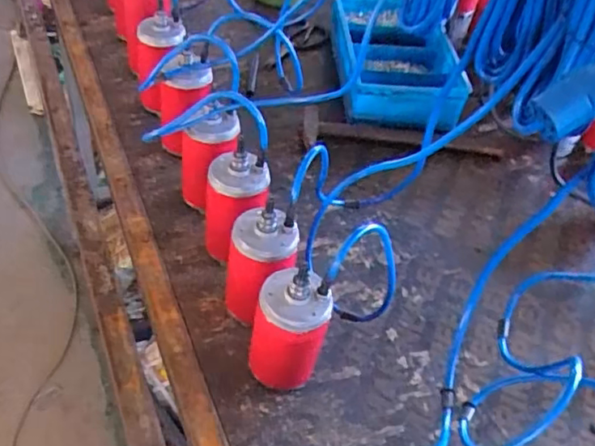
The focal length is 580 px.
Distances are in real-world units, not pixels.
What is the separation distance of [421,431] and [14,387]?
1139 millimetres

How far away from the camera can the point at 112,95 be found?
101.5 centimetres

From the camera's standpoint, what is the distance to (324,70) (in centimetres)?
115.2

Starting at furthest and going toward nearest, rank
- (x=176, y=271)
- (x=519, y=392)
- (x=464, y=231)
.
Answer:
(x=464, y=231), (x=176, y=271), (x=519, y=392)

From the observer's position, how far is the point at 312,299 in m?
0.581

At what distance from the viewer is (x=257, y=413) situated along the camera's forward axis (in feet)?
2.098

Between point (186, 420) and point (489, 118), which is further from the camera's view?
point (489, 118)

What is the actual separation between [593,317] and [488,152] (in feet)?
1.062

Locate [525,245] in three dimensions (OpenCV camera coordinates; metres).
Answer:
(0.326, 0.034, 0.860)

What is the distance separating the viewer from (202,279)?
0.754 metres

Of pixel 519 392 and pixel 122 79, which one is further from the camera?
pixel 122 79

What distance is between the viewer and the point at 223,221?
695 millimetres

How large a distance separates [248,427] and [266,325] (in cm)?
12.5

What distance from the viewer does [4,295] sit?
61.30 inches

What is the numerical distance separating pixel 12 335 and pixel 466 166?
1207mm

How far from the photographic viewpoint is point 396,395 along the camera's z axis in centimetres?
67.9

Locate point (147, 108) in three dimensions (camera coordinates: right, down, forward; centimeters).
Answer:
(-24.7, -18.9, 95.9)

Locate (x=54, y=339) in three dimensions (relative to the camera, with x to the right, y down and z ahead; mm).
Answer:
(-647, 310, 1499)

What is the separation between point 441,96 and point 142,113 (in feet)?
1.584

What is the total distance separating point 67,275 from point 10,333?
0.224 metres

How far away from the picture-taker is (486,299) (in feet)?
2.571

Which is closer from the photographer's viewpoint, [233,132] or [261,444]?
[261,444]

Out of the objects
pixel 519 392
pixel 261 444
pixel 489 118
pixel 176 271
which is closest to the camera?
pixel 261 444
